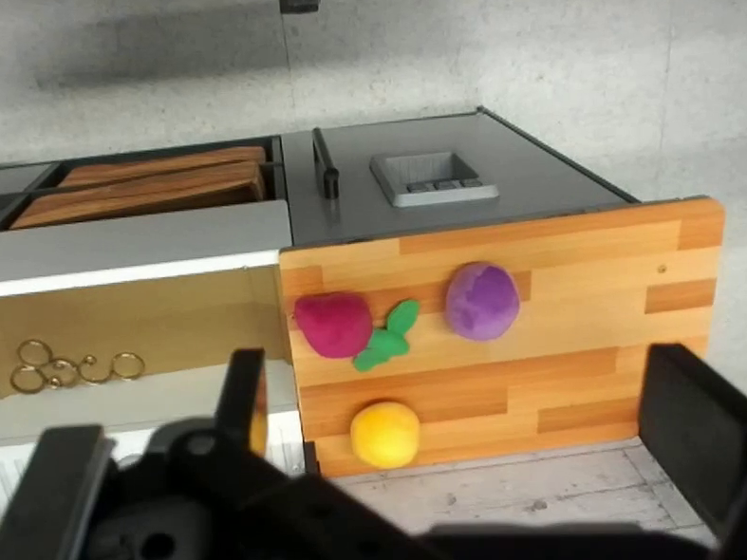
Q1. open gripper how much for the purple plush near (481, 294)? Round it. Spell it out.
A1. six centimetres

